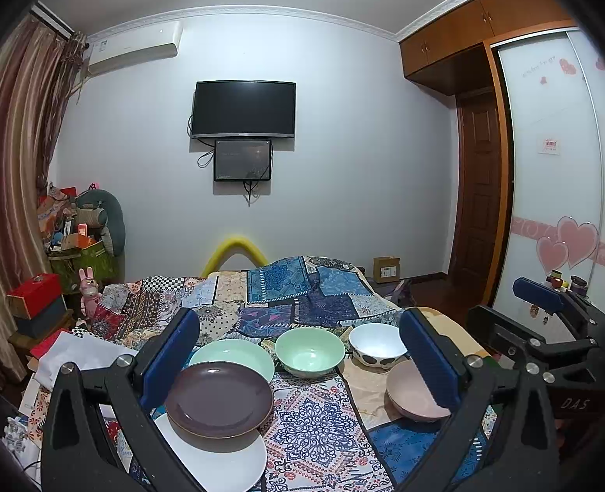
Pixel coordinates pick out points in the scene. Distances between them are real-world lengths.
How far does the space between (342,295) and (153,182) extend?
4.956 feet

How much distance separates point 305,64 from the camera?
1.501m

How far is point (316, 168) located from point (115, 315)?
159.3cm

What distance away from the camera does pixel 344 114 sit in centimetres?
168.0

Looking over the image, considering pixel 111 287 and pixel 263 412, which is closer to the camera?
pixel 263 412

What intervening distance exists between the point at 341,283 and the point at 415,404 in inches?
24.83

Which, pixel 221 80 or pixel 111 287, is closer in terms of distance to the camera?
pixel 111 287

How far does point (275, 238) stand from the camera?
1788 mm

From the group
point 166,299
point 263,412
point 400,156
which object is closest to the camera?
point 263,412

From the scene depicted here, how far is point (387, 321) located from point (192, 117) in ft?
5.451

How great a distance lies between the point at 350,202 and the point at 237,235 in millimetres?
914

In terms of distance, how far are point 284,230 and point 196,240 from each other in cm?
66.5

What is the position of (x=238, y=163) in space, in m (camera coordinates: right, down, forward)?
(-0.434, -0.558, 1.521)

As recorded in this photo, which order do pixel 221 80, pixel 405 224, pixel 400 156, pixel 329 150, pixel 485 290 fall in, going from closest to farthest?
1. pixel 485 290
2. pixel 221 80
3. pixel 329 150
4. pixel 400 156
5. pixel 405 224

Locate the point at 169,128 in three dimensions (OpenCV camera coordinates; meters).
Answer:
(-0.961, -0.848, 1.386)

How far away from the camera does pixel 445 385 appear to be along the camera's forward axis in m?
0.064

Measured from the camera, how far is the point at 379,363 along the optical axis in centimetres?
44.1

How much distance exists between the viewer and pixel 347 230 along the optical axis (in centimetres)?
192.5

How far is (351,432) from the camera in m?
0.290

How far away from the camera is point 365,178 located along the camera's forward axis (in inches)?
72.97

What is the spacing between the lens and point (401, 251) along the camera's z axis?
212.8 centimetres

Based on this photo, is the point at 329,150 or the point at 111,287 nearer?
the point at 111,287

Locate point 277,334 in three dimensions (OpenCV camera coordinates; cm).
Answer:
(-6.5, 23.4, 59.8)
